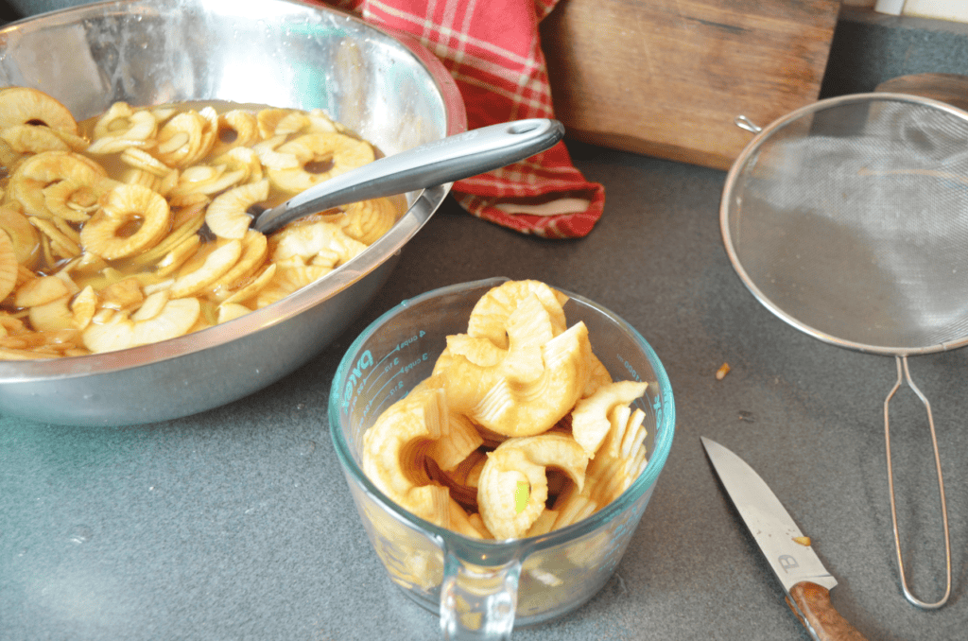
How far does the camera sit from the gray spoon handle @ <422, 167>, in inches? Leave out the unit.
20.1

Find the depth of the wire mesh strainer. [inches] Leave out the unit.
26.8

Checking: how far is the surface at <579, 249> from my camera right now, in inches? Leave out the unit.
26.9

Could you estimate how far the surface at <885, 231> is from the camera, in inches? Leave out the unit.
26.7

